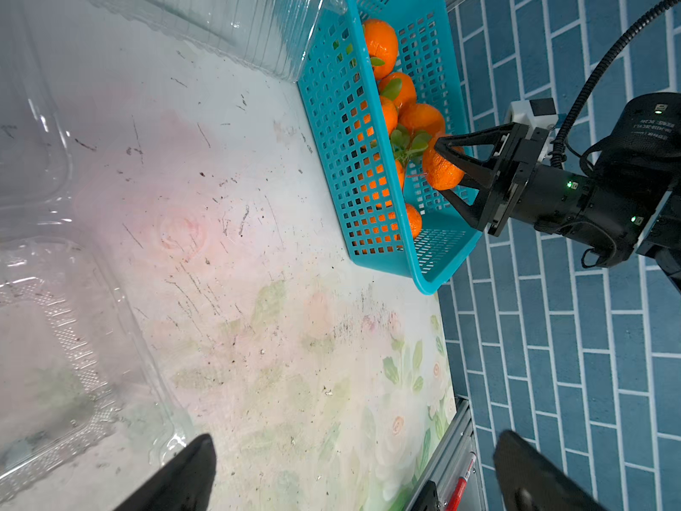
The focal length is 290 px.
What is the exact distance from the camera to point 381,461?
0.372m

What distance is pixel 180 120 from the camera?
23.3 centimetres

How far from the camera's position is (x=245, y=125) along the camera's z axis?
0.899ft

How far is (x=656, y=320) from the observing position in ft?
1.315

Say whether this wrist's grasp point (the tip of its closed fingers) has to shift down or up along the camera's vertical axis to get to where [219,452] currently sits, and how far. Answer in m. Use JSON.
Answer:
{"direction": "down", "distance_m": 0.090}

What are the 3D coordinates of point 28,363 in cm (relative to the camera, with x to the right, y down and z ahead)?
(-16.7, 5.4, 16.0)

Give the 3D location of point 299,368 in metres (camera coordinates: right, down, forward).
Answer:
(-0.041, 0.108, 0.288)

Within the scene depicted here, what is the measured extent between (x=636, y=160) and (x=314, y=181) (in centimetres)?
30.6

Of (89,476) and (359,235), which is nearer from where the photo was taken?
(89,476)

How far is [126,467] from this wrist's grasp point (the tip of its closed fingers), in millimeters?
182

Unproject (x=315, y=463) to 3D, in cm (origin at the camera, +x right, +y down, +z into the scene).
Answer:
(-2.6, 20.4, 29.1)

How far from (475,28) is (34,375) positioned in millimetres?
687

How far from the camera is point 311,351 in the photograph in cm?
30.2

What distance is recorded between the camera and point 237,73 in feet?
0.900

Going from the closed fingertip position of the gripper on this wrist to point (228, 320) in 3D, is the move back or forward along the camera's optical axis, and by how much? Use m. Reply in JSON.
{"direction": "forward", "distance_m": 0.149}

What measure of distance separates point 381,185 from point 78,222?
0.223 metres

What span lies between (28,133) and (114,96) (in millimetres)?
52

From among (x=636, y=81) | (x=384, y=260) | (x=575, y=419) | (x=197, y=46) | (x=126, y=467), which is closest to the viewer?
(x=126, y=467)

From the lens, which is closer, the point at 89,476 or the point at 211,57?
the point at 89,476

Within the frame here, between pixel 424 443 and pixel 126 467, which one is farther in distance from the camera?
pixel 424 443

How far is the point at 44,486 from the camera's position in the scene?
157mm

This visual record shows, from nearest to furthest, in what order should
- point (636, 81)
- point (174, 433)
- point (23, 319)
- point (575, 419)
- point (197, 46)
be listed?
point (23, 319) < point (174, 433) < point (197, 46) < point (636, 81) < point (575, 419)

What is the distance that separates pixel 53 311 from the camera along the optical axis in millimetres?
169

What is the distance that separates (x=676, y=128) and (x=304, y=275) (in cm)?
34.3

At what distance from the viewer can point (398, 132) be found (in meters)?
0.346

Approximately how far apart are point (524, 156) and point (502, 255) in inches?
12.42

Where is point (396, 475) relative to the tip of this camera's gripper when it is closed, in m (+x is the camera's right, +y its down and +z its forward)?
(0.076, 0.242, 0.301)
